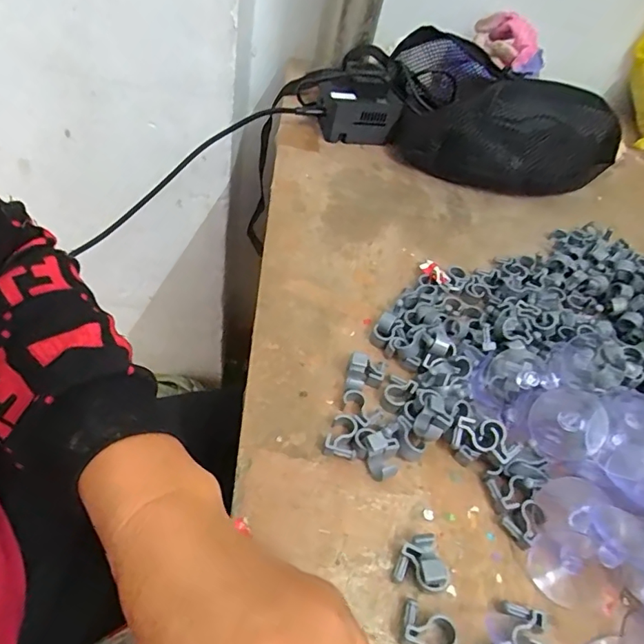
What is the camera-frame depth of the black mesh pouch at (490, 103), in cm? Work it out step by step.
Opposite edges: (391, 55), (618, 150)
True size parallel to the image plane ≈ 25.1 cm
Size in the image = sqrt((618 - 391)^2 + (150 - 55)^2) = 246 px
Focal length ≈ 500 px
Distance from the camera = focal length * true size / size in the image = 500 * 25.1 / 246 = 51.0 cm
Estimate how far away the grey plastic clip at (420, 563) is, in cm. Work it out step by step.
Opposite edges: (428, 533), (428, 592)
True size parallel to the image plane ≈ 2.9 cm
Size in the image = 592 - 533 = 59 px
Distance from the camera = focal length * true size / size in the image = 500 * 2.9 / 59 = 24.6 cm
